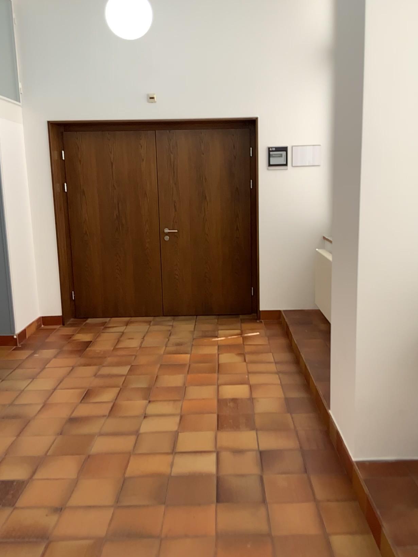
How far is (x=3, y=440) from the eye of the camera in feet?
11.0

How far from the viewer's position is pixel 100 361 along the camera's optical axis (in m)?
4.74

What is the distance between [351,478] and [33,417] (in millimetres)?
2077

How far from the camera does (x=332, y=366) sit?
9.72 ft

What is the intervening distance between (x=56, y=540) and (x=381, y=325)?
5.98ft

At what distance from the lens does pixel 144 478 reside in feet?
9.52

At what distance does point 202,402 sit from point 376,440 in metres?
1.37

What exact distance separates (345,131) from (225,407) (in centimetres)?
202

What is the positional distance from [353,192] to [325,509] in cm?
155

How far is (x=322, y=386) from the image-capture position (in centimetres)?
396

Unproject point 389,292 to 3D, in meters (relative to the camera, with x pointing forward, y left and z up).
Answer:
(2.70, -0.90, -0.07)

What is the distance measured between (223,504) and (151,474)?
1.56 feet

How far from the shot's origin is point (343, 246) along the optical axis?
289cm

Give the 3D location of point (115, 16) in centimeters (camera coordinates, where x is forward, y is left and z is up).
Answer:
(419, 72, 203)

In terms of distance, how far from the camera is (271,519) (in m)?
2.54

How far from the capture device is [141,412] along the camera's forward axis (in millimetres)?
3703

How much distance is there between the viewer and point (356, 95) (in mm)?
2572

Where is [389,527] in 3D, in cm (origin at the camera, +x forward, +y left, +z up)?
(228, -76, -105)
